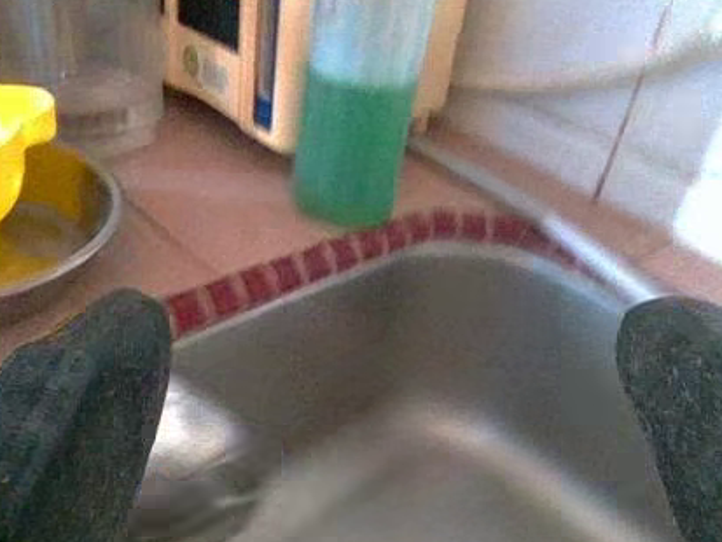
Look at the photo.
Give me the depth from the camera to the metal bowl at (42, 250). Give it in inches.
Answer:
12.7
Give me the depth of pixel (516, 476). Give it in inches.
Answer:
17.1
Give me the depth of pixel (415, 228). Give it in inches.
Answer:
16.0
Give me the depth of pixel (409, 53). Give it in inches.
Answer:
13.5
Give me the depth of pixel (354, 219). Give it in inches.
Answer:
15.2
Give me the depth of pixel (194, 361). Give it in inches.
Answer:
12.5
